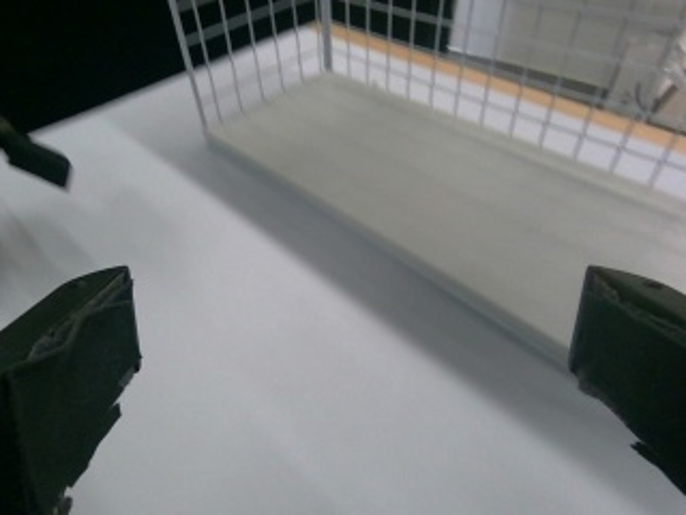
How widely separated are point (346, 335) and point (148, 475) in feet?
0.40

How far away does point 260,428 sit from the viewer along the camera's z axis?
0.23m

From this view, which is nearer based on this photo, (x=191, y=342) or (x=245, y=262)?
(x=191, y=342)

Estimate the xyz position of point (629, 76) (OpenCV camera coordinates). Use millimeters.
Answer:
(837, -533, 1416)

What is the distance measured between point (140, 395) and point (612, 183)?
0.32m

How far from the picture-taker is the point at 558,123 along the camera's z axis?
0.39 m

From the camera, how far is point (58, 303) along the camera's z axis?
0.07 metres

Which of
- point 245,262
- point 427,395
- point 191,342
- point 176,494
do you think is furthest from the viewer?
point 245,262

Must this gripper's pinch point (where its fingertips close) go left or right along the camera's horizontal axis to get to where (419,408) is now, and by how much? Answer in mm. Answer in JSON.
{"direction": "right", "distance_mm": 36}

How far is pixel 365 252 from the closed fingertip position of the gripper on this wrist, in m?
0.20

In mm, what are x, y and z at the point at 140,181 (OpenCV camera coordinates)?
(-169, -64, 378)

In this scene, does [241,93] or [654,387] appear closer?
[654,387]

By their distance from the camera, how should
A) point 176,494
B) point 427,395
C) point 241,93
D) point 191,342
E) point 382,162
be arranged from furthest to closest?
point 241,93 → point 382,162 → point 191,342 → point 427,395 → point 176,494

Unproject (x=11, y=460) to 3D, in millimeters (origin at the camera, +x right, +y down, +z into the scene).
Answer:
(-43, 26, 57)

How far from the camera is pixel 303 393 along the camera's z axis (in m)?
0.24

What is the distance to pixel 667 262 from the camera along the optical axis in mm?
270

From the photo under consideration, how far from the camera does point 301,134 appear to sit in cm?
39.0

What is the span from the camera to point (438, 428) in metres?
0.22

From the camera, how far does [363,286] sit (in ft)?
0.95

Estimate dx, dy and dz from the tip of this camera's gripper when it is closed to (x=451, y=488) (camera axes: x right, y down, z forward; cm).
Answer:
(4.5, 9.4, 9.3)

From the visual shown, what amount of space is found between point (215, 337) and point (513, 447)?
0.16 metres

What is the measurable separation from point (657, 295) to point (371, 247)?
23.4cm

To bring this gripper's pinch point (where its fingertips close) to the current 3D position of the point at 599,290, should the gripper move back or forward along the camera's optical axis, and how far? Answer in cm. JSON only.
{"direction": "back", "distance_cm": 2.7}

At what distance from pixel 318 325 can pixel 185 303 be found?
8.6 cm

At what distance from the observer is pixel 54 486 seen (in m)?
0.06

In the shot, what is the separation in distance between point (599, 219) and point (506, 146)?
3.67 inches
